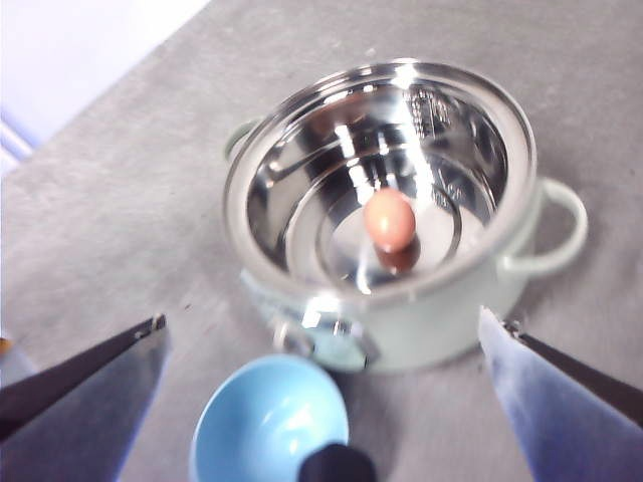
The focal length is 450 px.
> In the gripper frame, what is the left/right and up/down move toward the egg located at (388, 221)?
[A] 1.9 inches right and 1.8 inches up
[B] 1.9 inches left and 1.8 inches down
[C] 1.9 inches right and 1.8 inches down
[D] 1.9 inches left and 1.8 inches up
C
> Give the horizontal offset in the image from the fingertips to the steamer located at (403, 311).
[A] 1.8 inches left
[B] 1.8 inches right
B
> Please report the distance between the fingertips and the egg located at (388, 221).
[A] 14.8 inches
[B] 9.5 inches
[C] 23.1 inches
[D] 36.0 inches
B
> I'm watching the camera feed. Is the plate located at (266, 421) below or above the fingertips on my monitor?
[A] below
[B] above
A
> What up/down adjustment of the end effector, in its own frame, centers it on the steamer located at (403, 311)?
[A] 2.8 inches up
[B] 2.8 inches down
B
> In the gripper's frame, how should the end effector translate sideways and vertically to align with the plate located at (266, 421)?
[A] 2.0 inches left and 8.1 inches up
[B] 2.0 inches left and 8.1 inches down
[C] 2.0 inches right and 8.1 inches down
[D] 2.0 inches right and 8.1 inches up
B
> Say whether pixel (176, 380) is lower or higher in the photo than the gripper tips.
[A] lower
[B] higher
A
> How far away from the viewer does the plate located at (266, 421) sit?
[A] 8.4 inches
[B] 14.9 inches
B
